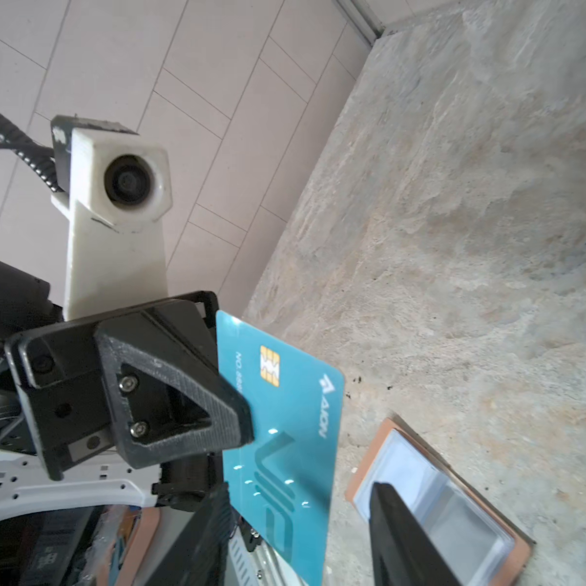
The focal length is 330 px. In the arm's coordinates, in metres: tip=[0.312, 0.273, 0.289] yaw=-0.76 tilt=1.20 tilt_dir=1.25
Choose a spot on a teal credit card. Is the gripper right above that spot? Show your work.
Teal credit card: at (281, 470)
Spot straight below the gripper: (557, 515)
Gap right in the image ≈ -0.027 m
Gap up in the image ≈ 0.012 m
Image right, in the arm's axes = (cos(yaw), sin(yaw)) = (cos(-0.76), sin(-0.76)) = (0.725, -0.689)
Image up, in the arm's axes = (-sin(yaw), cos(yaw)) = (0.689, 0.725)
Move = gap right * image right + gap up * image up = -0.027 * (0.725, -0.689) + 0.012 * (0.689, 0.725) = (-0.011, 0.027) m
Goal = tip + move = (0.312, 0.273) + (-0.011, 0.027) = (0.301, 0.300) m
Distance to move = sqrt((-0.011)^2 + 0.027^2) = 0.029 m
Lined up (within 0.02 m)? 0.029 >= 0.02, so no
